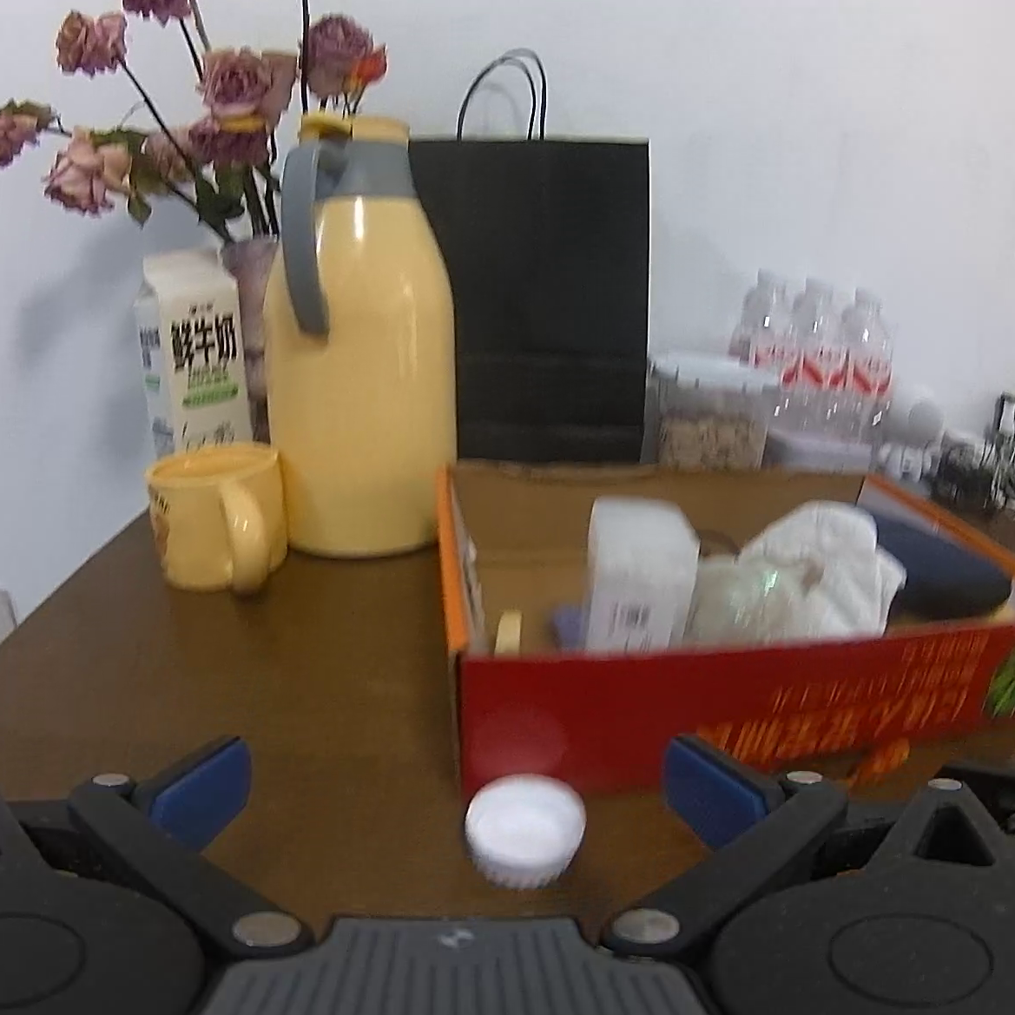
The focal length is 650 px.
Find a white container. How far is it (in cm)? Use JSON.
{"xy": [643, 546], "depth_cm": 25.9}
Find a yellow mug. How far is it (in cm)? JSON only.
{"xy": [214, 499], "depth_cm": 38.2}
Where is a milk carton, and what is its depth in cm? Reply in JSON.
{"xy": [190, 303], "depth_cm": 45.4}
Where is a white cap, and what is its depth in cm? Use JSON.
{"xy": [523, 825], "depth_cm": 21.0}
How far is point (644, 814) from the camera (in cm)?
23.2
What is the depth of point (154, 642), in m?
0.35
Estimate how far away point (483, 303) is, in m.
0.52
